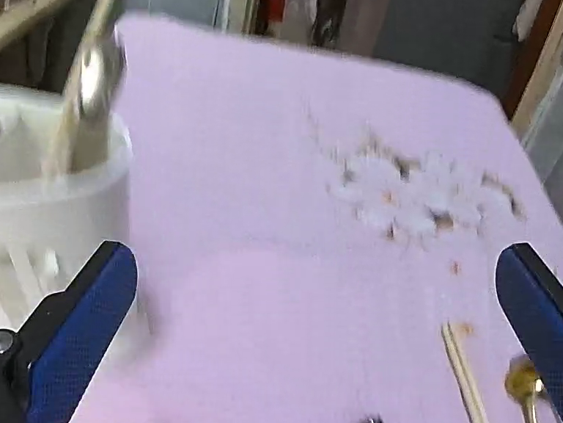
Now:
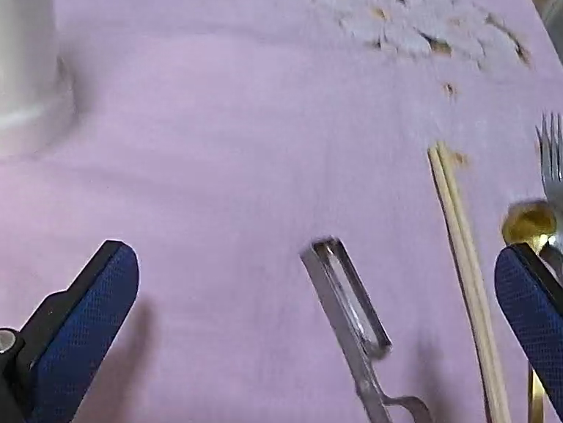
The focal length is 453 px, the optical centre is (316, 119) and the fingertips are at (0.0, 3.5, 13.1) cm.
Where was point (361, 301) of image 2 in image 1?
out of view
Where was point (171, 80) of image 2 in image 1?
[220, 298]
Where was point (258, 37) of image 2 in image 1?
[285, 242]
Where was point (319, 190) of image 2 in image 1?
[358, 380]
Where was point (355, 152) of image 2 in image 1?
[383, 343]
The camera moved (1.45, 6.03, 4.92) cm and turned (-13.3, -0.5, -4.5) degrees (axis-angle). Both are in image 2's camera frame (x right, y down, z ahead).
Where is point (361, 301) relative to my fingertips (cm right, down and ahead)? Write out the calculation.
Same point in image 1: out of view, so can't triangulate
Estimated depth: about 16.6 cm
Right of the camera: about 1.8 cm
Down from the camera: about 7.1 cm
From the fingertips = (right, down, depth) - fingertips = (1.8, 7.1, 16.6) - (0.0, 3.5, 13.1) = (1.8, 3.6, 3.5) cm
Between the fingers? no
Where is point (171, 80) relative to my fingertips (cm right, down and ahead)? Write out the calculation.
Same point in image 1: (220, 298)
Lens distortion: too large to triangulate
Estimated depth: about 22.1 cm
Right of the camera: about -7.3 cm
Down from the camera: about -2.0 cm
From the fingertips = (right, down, depth) - fingertips = (-7.3, -2.0, 22.1) - (0.0, 3.5, 13.1) = (-7.3, -5.5, 9.0) cm
Between the fingers? no
